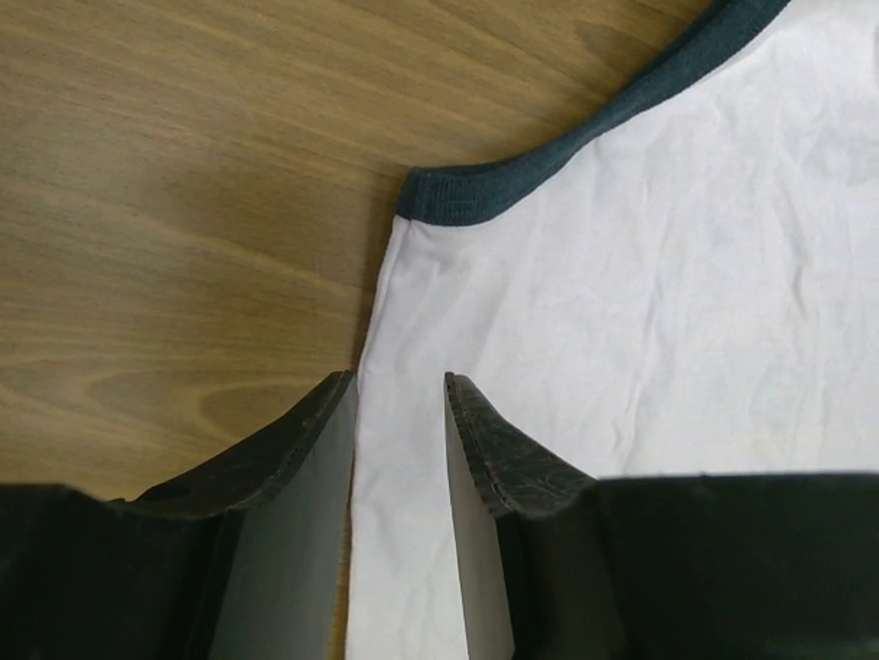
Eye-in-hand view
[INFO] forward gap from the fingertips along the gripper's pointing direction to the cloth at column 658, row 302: 3 inches
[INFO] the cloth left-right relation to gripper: Right
